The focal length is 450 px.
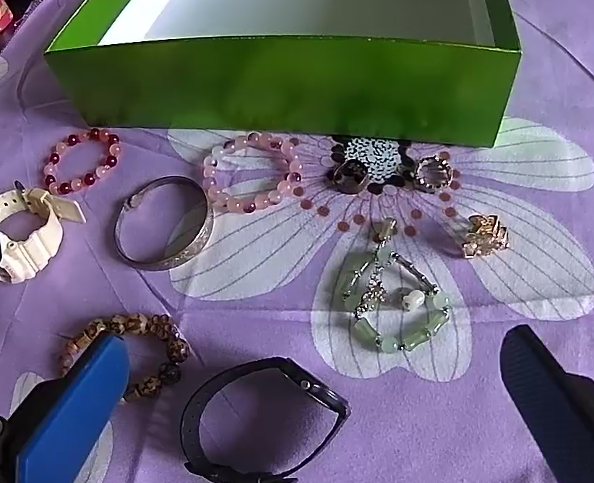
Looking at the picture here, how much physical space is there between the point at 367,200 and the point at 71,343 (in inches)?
6.99

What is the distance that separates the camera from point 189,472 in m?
0.181

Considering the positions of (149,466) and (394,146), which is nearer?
(149,466)

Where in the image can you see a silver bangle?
(165, 234)

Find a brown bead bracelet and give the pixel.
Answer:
(128, 350)

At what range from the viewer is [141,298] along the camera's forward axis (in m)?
0.226

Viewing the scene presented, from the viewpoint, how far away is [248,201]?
0.787ft

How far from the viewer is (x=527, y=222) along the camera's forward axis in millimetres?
216

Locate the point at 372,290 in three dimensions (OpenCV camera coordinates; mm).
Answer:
(35, 23, 206)

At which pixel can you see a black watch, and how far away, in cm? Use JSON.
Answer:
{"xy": [262, 422], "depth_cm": 19.0}

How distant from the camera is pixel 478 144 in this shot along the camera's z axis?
0.237 m

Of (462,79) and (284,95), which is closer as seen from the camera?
(462,79)

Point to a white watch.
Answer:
[24, 234]

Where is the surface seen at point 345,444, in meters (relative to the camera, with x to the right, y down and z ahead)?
(0.020, 0.090, 0.181)

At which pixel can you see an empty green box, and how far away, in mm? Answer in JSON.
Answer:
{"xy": [287, 82], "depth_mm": 223}

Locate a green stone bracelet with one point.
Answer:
[389, 299]

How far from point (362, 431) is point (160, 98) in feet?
0.702

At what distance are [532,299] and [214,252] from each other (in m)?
0.165

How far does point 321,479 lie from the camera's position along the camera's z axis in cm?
17.5

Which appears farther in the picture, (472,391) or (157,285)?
(157,285)

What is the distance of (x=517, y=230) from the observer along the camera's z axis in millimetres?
215

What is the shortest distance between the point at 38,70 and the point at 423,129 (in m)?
0.343

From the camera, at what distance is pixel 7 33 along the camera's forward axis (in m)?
0.407
